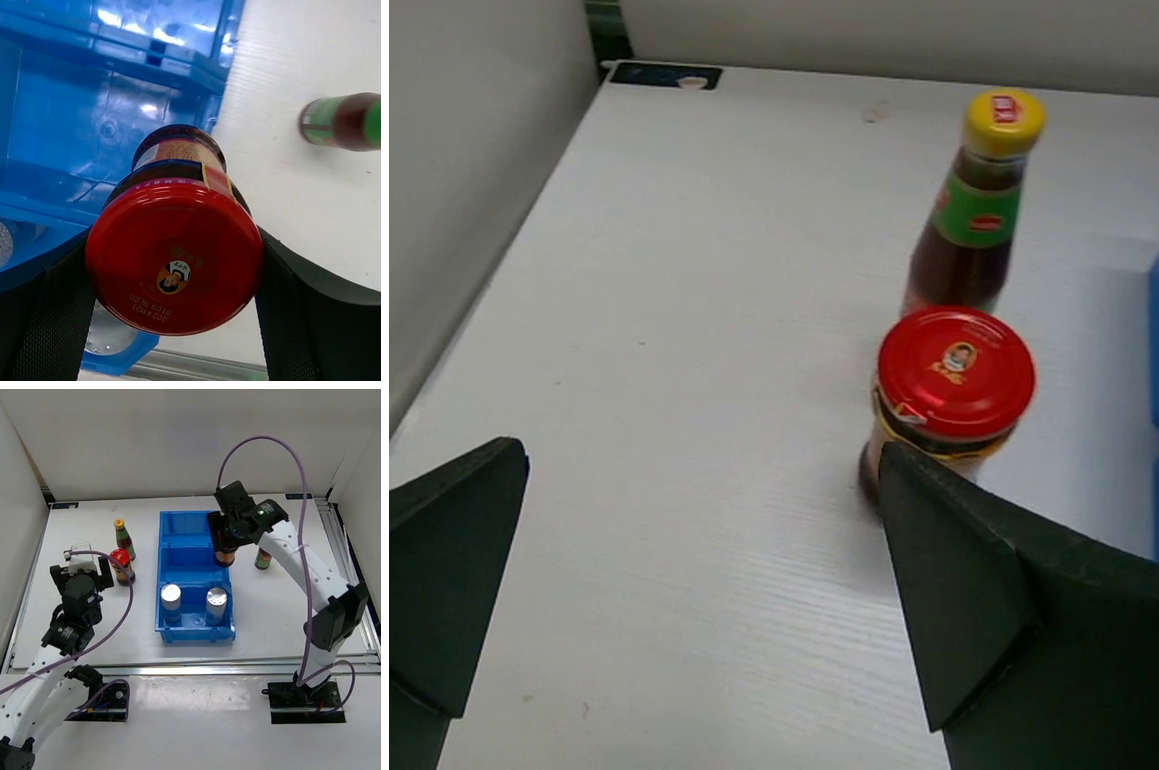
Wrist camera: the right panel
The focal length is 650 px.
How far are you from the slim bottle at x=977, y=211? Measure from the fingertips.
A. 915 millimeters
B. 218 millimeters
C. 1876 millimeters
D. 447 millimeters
B. 218 millimeters
